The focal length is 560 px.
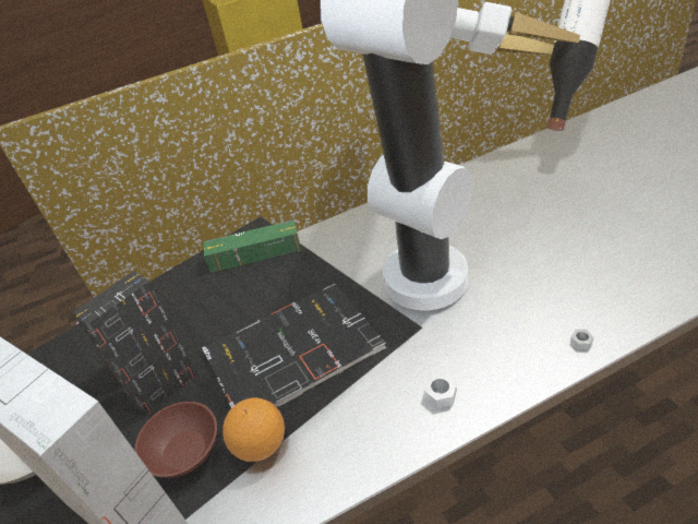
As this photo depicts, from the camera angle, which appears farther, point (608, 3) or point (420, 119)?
point (608, 3)

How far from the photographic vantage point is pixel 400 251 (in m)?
0.852

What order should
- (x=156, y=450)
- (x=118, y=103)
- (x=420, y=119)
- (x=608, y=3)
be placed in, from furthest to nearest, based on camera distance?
(x=118, y=103) → (x=608, y=3) → (x=156, y=450) → (x=420, y=119)

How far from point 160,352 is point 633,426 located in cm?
133.9

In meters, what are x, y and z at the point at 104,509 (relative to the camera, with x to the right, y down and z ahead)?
(-0.216, 0.218, 0.490)

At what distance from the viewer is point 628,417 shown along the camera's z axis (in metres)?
1.570

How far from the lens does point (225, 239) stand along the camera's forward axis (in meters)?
1.010

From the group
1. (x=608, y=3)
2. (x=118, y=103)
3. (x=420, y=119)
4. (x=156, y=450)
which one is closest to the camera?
(x=420, y=119)

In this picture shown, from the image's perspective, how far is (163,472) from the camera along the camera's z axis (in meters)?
0.706

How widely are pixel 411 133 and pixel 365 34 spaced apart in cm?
13.8

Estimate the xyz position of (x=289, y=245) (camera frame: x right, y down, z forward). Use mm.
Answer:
(-107, -31, 1007)

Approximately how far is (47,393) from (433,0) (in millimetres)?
521

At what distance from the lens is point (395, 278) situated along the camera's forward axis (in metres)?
0.883

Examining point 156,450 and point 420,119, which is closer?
point 420,119

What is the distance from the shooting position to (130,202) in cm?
119.0

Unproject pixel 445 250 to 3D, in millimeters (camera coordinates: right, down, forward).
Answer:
(145, -17, 843)

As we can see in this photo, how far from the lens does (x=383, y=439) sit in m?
0.715

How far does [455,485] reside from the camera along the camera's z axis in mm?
1492

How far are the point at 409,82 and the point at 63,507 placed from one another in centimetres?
67.3

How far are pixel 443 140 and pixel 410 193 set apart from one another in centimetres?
78.6

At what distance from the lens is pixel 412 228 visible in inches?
31.49

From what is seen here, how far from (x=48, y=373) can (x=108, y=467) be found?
9.6 cm
